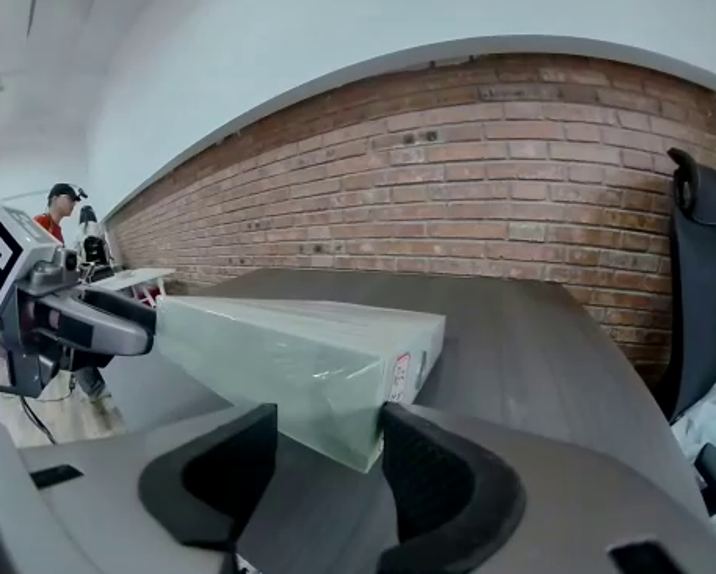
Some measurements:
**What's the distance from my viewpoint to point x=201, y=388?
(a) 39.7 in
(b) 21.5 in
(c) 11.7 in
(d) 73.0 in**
c

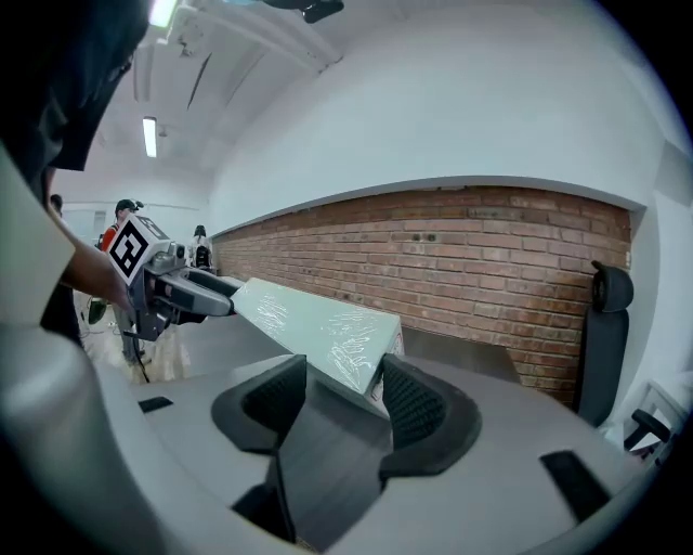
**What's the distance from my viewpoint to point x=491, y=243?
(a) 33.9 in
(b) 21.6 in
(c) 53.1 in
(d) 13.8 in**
b

